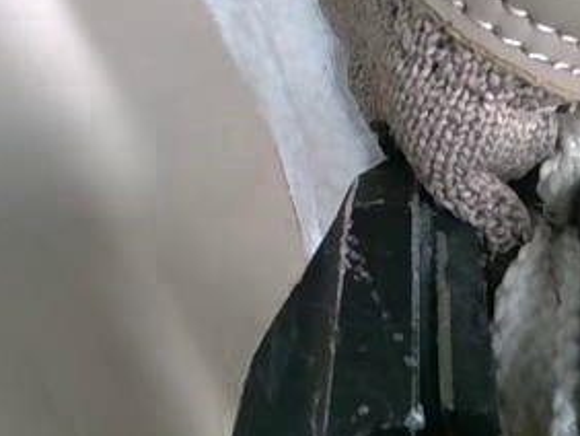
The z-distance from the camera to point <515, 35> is 66 mm.
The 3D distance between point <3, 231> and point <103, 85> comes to 50 mm.
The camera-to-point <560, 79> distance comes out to 68 mm.
